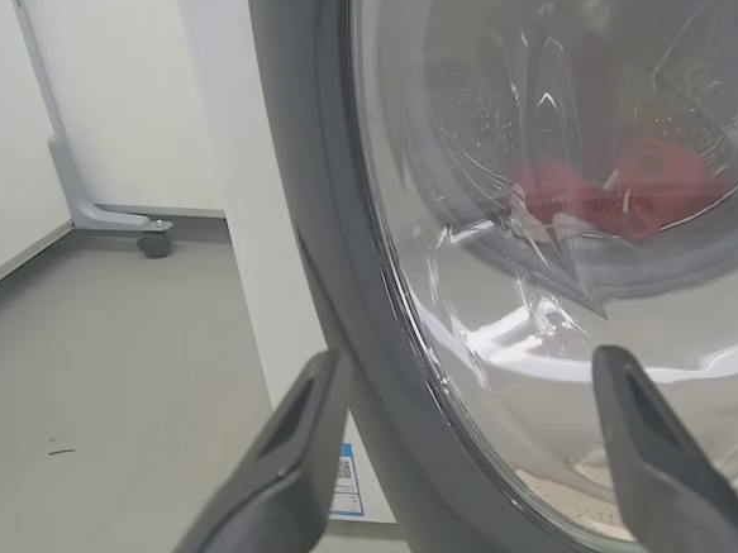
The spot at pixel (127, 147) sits 1.16 m from the camera.
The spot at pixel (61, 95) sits 1.15 m from the camera.
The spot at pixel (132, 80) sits 1.10 m from the camera.
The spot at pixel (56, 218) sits 1.20 m from the camera.
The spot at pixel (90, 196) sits 1.24 m from the camera.
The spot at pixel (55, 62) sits 1.12 m from the camera.
